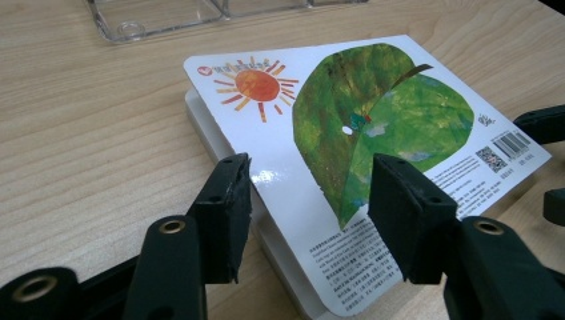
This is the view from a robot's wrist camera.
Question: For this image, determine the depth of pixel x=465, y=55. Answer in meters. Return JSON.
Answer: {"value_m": 0.260}

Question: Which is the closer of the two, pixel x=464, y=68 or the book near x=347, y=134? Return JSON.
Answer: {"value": "book near x=347, y=134"}

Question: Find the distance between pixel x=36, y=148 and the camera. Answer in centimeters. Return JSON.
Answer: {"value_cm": 12.8}

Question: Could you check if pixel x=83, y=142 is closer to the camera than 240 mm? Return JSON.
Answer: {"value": true}

